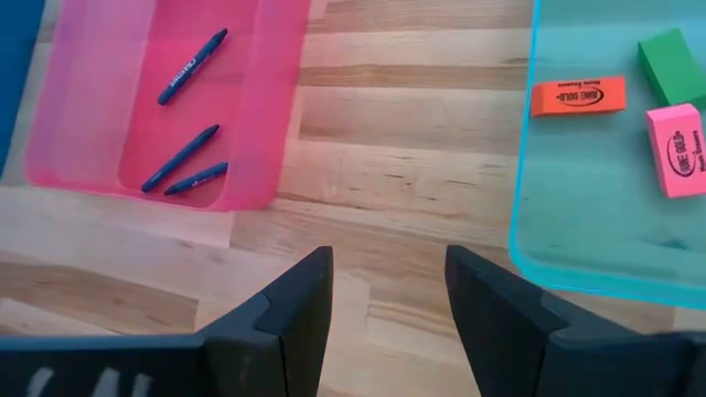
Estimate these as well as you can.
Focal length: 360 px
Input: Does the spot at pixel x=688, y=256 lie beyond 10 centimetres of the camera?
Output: yep
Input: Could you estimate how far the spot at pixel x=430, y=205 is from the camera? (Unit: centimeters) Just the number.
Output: 24.1
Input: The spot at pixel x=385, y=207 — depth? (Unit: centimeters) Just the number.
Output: 25.0
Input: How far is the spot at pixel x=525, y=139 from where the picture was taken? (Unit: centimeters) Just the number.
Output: 22.9
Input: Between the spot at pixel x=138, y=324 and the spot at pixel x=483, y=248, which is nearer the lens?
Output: spot at pixel x=483, y=248
